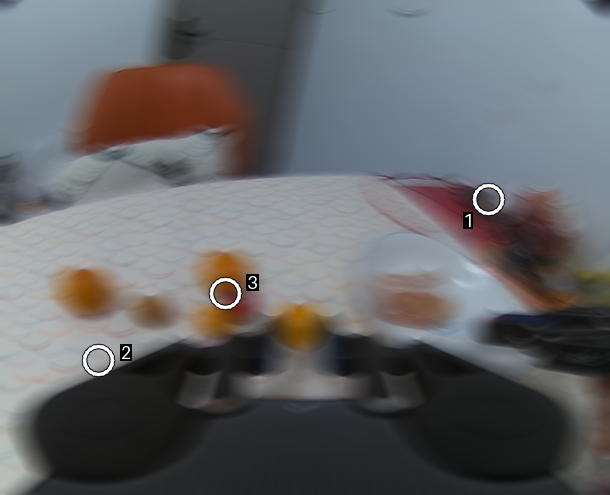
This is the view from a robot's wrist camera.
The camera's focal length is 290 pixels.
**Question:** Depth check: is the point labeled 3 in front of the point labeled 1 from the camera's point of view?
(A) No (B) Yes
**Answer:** B

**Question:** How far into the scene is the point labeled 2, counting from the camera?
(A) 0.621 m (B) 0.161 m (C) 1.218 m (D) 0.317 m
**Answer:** B

